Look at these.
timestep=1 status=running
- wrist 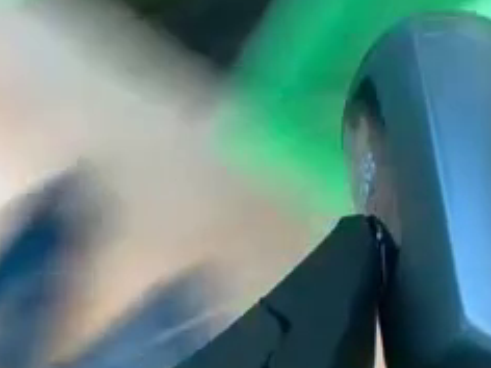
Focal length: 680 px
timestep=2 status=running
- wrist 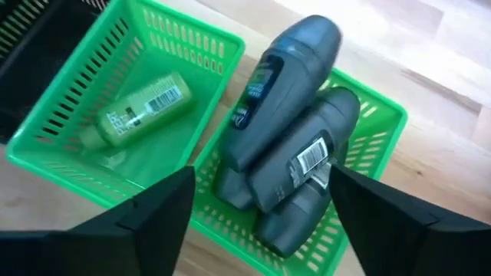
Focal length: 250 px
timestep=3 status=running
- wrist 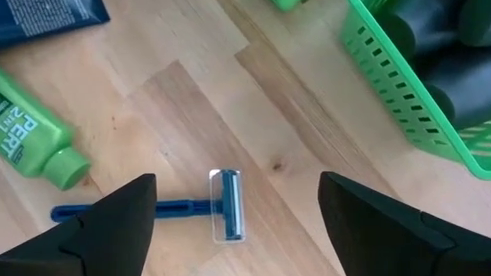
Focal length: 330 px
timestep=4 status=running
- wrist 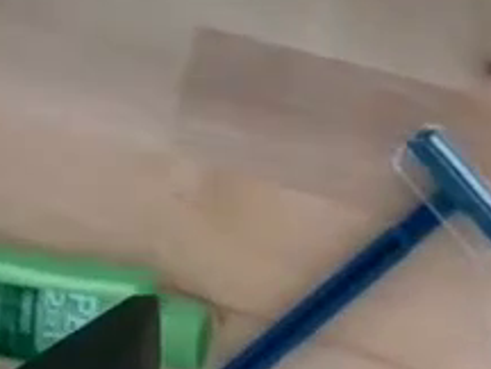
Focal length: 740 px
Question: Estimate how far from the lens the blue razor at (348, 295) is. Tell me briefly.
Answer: Looks like 238 mm.

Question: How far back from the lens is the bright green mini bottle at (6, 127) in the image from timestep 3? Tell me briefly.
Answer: Roughly 170 mm.

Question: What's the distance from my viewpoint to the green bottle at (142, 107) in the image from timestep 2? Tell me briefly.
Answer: 206 mm, roughly.

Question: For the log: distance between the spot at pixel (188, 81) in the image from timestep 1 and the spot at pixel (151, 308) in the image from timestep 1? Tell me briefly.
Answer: Roughly 103 mm.

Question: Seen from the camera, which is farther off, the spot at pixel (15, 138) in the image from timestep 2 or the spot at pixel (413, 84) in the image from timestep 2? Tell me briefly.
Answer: That would be the spot at pixel (413, 84) in the image from timestep 2.

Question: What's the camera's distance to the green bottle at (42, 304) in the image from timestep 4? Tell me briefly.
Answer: Estimated at 240 mm.

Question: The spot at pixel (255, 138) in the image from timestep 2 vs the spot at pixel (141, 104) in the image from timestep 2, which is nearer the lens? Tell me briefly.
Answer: The spot at pixel (255, 138) in the image from timestep 2, it seems.

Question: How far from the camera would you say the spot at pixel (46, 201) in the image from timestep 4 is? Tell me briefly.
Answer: I'd say 262 mm.

